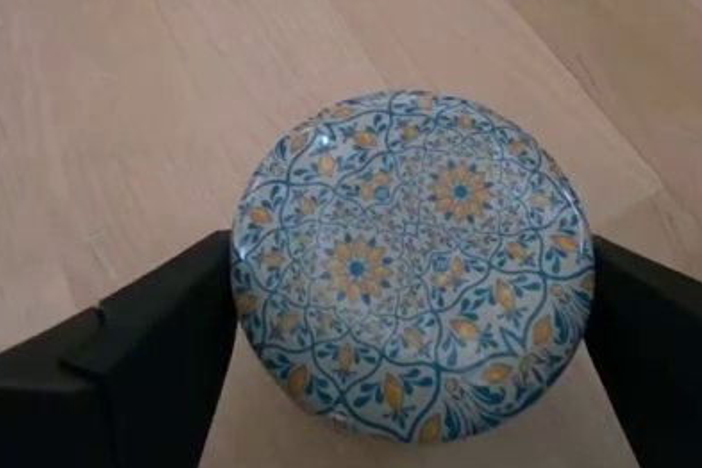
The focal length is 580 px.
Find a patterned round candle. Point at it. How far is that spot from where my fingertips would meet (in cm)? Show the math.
Where the fingertips would meet: at (414, 259), depth ≈ 10.9 cm
Patterned round candle: at (415, 261), depth ≈ 9.9 cm
Ahead = object depth − fingertip depth = 9.9 − 10.9 = -1.0 cm
Right of the fingertips ≈ -0.1 cm
Down from the fingertips ≈ -0.1 cm
Straight-line distance = √(ahead² + right² + down²) = √((-1.0)² + (-0.1)² + (-0.1)²) = 1.0 cm
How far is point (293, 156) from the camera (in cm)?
10.7
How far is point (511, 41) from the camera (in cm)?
16.7
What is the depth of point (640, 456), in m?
0.09
